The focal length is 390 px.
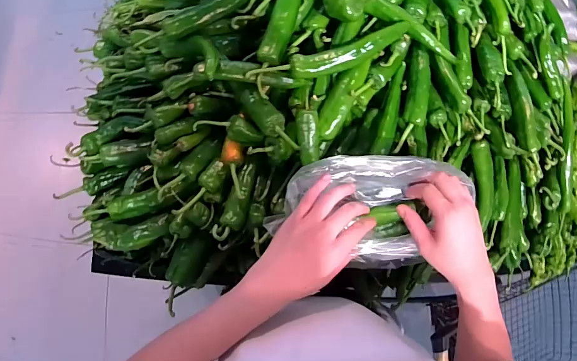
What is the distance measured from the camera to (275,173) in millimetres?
539

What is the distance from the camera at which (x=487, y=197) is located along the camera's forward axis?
562 mm

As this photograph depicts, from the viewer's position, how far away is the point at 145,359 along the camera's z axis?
1.287 ft

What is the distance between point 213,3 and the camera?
467mm

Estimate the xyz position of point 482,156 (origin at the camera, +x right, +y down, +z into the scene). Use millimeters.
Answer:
(314, -30, 565)

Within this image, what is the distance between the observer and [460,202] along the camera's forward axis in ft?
1.353

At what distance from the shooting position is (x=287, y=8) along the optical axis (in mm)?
482

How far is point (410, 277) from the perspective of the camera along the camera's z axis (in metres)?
0.580

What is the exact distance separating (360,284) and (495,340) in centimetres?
23.4

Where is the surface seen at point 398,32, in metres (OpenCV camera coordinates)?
(0.150, -0.183, 0.464)

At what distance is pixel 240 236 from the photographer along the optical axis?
1.844 feet

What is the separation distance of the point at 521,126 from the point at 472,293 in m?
0.282

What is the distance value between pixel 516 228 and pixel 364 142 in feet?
1.028

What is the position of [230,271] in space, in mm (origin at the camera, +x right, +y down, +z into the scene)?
(-87, 143, 594)

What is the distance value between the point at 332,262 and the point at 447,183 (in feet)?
0.537

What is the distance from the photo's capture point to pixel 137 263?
23.50 inches
